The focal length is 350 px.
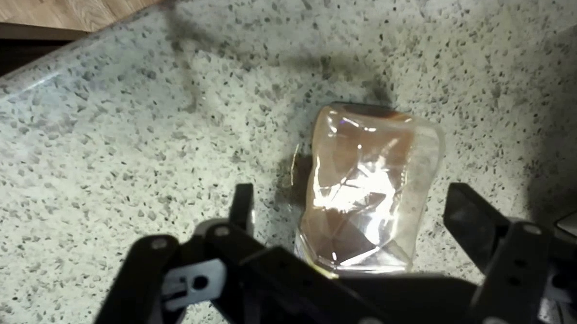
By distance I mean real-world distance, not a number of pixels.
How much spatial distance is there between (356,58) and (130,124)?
13.3 centimetres

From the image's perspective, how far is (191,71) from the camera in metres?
0.19

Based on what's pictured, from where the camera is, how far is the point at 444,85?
0.730ft

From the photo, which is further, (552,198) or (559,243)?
(552,198)

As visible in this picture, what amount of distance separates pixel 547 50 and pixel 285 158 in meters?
0.18

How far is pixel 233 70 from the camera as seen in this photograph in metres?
0.20

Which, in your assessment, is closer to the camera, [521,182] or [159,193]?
[159,193]

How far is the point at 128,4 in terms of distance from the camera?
95.6 centimetres

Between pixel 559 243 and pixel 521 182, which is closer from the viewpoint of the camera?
pixel 559 243

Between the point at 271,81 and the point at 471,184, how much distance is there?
6.22 inches

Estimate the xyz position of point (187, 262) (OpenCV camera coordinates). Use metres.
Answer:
(-0.031, 0.031, 0.109)

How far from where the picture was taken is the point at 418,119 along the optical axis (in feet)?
0.61

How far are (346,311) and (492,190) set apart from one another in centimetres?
22.5

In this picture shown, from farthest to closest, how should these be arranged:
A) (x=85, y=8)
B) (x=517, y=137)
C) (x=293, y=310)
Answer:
1. (x=85, y=8)
2. (x=517, y=137)
3. (x=293, y=310)

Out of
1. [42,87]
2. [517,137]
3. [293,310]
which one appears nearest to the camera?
[293,310]

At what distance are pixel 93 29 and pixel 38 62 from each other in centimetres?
92.2

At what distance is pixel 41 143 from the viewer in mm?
188

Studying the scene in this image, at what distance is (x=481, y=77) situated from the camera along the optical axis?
0.23 metres

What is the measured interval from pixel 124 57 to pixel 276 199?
0.383 feet

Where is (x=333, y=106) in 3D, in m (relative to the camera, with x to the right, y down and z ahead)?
(0.024, -0.029, 0.190)

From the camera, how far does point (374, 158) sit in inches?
7.12

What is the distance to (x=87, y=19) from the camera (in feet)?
3.10

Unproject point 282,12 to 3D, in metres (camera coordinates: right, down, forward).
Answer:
(-0.003, -0.081, 0.192)
